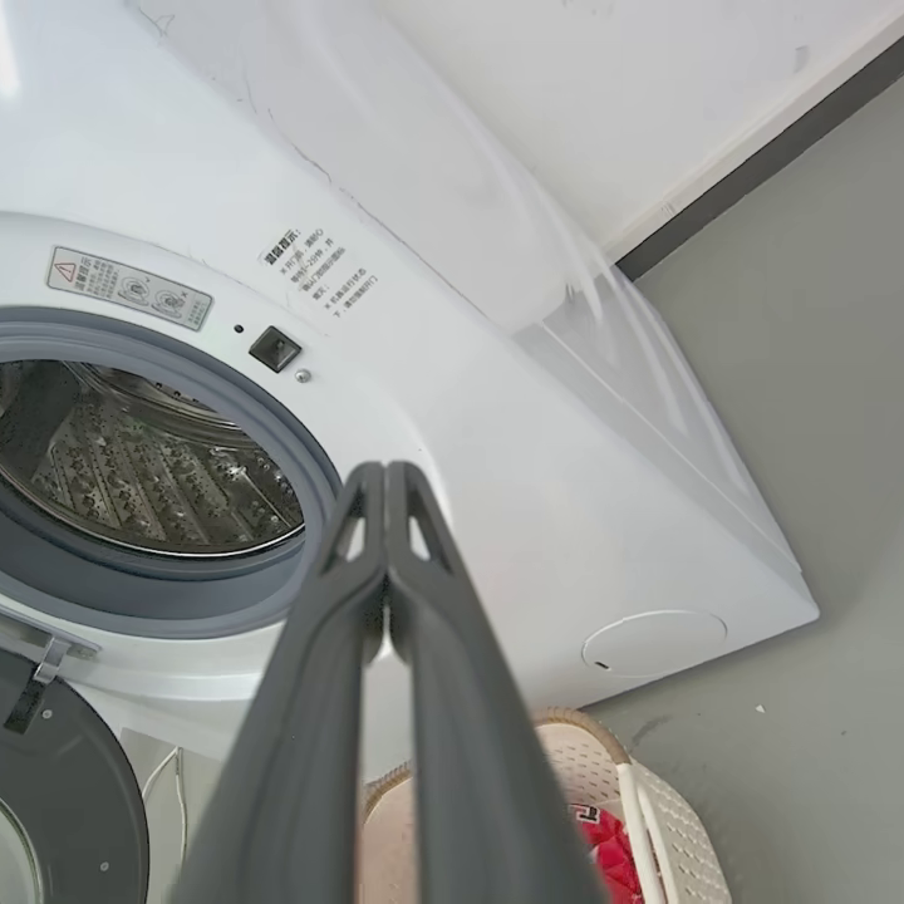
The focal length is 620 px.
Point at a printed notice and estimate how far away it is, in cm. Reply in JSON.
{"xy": [306, 255], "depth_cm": 28.8}
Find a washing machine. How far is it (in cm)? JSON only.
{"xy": [60, 268], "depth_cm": 31.8}
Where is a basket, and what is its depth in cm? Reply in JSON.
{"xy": [668, 851], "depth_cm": 38.0}
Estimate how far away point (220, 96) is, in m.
0.244
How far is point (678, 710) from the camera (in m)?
0.551
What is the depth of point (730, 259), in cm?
80.0
